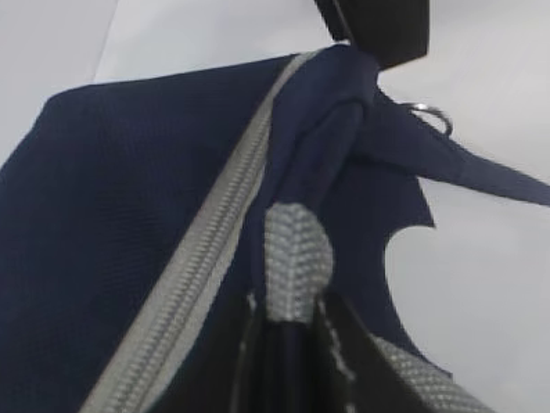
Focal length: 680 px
Which is closer: point (x=366, y=387), point (x=500, y=139)? Answer in a sentence.
Of point (x=366, y=387) and point (x=500, y=139), nearest the camera position is point (x=366, y=387).

Which is closer: point (x=438, y=117), point (x=101, y=15)? Answer in a sentence.
Of point (x=438, y=117) and point (x=101, y=15), nearest the camera position is point (x=438, y=117).

Which is closer: point (x=405, y=387), point (x=538, y=45)? Answer in a sentence.
Of point (x=405, y=387) and point (x=538, y=45), nearest the camera position is point (x=405, y=387).

how far is point (x=438, y=117) from point (x=101, y=15) in real life
Answer in a sentence.
The actual distance between point (x=101, y=15) and point (x=438, y=117) is close to 38.0 cm.

